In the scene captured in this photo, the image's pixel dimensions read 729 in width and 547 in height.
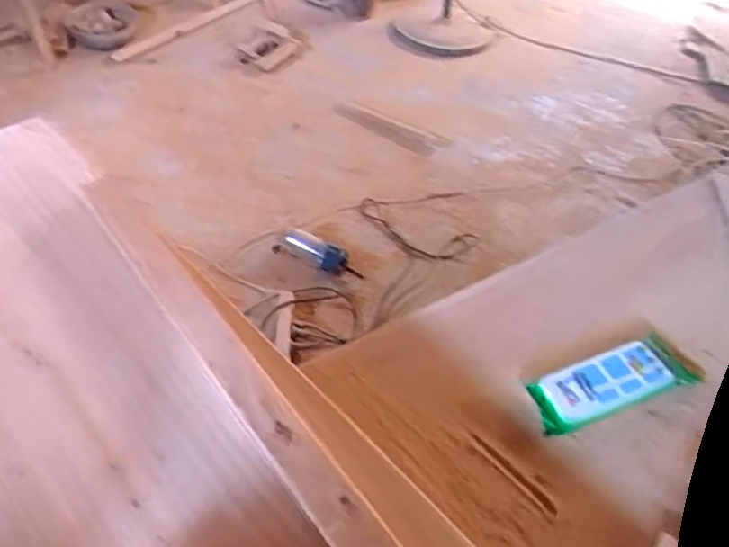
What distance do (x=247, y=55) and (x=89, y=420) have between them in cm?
226.4

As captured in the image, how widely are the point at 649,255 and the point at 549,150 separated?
3.915 ft

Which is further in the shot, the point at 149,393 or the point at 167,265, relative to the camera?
the point at 167,265

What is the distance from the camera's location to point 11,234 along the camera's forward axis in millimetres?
835

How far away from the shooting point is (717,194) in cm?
120.6

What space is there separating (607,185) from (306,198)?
101.9 centimetres

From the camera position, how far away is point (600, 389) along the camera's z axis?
32.60 inches

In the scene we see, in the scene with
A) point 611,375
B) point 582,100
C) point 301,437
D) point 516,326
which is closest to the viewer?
point 301,437

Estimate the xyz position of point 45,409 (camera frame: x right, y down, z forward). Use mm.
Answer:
(-341, 146, 653)

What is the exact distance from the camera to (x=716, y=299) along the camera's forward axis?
1047mm

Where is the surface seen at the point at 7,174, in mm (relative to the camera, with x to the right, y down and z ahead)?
(-545, -151, 934)

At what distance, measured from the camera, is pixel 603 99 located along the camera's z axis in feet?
8.30

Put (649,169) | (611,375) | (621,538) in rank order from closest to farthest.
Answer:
1. (621,538)
2. (611,375)
3. (649,169)

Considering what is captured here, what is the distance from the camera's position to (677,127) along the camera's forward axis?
91.49 inches

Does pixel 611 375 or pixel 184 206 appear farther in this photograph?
pixel 184 206

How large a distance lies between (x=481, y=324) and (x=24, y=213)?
705mm

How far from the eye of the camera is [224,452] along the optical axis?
617 mm

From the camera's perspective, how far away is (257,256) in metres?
1.70

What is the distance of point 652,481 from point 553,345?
0.959ft

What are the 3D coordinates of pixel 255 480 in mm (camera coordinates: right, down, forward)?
(-106, 201, 592)

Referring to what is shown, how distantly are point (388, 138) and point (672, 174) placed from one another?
0.98 m

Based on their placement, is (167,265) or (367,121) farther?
(367,121)

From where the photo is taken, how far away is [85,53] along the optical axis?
8.373ft
